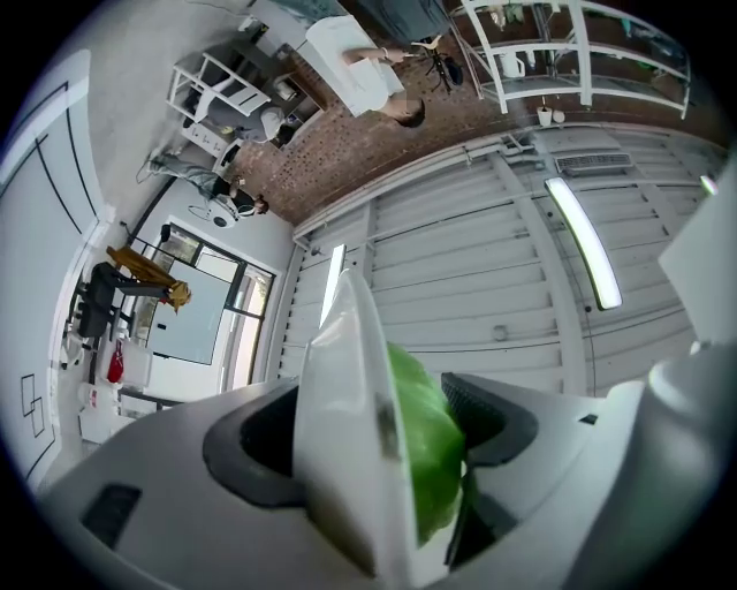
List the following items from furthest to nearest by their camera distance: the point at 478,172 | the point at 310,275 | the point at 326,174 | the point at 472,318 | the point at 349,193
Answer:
the point at 310,275 > the point at 349,193 > the point at 326,174 > the point at 478,172 > the point at 472,318

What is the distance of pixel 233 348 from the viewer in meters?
2.447

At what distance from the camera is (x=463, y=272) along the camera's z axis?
159.2 centimetres

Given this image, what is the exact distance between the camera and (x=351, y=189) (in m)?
2.644

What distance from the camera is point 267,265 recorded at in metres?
2.959

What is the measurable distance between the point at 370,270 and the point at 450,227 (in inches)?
43.59

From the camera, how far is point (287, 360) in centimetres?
264.6

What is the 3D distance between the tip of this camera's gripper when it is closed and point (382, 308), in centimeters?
186.9

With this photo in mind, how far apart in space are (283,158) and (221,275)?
86.20 inches

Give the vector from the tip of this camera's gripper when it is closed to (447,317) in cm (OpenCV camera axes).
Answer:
(70.1, 16.7, 143.0)

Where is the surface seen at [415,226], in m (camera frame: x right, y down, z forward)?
(0.561, -0.872, 2.118)

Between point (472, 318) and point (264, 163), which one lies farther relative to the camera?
point (264, 163)

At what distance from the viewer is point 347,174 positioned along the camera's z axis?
7.800 ft

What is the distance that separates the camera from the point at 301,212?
314.4cm

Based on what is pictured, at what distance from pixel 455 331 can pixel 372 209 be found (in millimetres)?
2118

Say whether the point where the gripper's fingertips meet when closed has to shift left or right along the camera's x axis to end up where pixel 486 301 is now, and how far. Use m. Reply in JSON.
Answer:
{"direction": "right", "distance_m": 1.018}

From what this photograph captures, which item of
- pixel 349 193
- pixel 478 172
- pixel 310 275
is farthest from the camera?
pixel 310 275

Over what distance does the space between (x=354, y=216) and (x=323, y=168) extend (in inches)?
37.80

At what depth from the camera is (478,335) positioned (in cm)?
133.3

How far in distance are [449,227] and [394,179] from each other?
1.032 meters

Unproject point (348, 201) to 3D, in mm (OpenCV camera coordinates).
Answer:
(-370, -1483, 2561)

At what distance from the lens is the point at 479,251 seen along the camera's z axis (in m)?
1.563

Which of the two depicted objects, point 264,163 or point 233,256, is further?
point 233,256

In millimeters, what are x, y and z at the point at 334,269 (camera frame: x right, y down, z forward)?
(-461, -310, 2119)

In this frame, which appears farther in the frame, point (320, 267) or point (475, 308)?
point (320, 267)

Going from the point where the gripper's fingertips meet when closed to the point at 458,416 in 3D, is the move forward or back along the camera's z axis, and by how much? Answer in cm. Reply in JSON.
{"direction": "back", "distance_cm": 2.9}

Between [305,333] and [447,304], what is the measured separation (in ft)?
6.860
